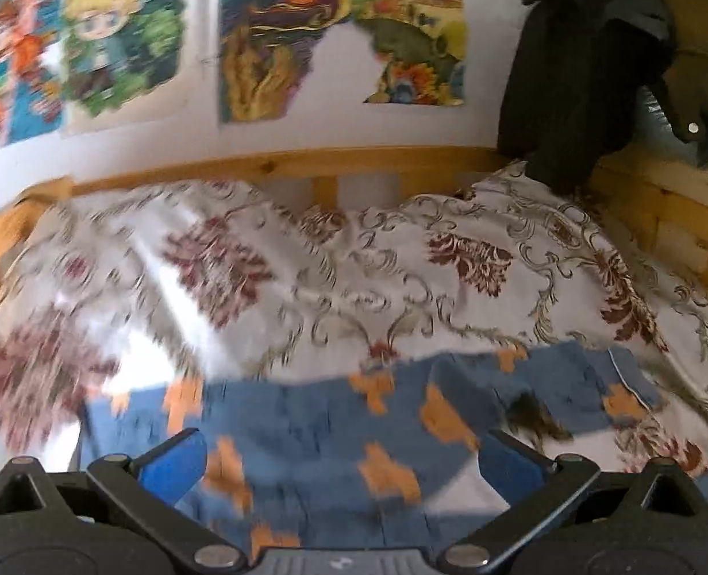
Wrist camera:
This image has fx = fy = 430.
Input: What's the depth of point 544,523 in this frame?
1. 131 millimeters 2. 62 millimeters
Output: 2
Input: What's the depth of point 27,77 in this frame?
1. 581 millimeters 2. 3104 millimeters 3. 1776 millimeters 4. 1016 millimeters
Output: 1
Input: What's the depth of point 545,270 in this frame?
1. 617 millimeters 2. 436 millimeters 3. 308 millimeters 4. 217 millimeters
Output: 1
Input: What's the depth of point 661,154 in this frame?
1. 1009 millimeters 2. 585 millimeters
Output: 2
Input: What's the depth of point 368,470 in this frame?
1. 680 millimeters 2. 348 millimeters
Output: 2
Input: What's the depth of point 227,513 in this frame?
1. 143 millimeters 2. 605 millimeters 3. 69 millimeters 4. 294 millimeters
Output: 4
